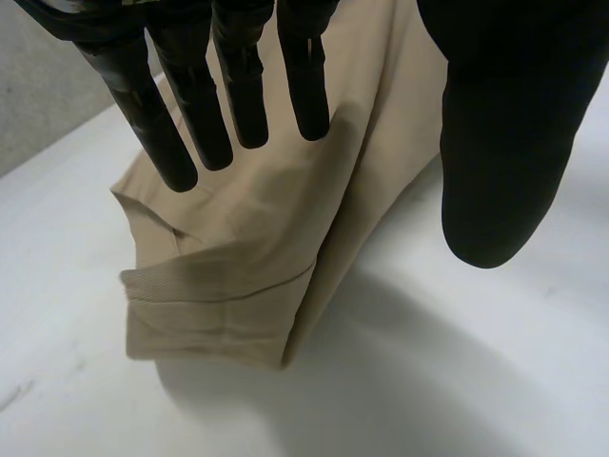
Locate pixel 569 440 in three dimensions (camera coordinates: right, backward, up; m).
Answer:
(0.092, -0.129, -0.073)

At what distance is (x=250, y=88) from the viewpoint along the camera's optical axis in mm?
130

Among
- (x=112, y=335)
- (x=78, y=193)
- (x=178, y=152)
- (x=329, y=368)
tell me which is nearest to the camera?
(x=178, y=152)

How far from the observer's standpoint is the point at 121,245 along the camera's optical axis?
318 mm

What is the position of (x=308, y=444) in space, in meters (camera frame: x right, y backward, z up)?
(0.001, -0.153, -0.088)

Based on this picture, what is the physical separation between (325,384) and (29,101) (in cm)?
72.6

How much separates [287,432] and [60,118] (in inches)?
28.54

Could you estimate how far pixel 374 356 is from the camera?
17.0 cm

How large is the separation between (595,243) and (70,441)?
283mm

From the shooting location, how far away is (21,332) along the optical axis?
0.28m

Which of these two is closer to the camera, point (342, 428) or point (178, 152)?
point (178, 152)

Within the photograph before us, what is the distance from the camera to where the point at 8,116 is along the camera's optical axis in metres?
0.62

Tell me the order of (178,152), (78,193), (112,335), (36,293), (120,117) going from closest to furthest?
(178,152) < (112,335) < (36,293) < (78,193) < (120,117)

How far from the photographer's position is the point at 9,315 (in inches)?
12.08

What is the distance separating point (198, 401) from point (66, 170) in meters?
0.48

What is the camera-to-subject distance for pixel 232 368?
189 millimetres

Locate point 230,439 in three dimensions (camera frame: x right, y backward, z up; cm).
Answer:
(-3.3, -16.4, -9.2)

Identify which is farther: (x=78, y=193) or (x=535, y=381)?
(x=78, y=193)

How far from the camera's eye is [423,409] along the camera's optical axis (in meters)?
0.15

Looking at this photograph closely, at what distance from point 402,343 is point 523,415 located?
5.2 centimetres

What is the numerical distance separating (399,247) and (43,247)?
35.9 centimetres

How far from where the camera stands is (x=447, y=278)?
0.18 metres

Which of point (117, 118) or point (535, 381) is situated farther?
point (117, 118)
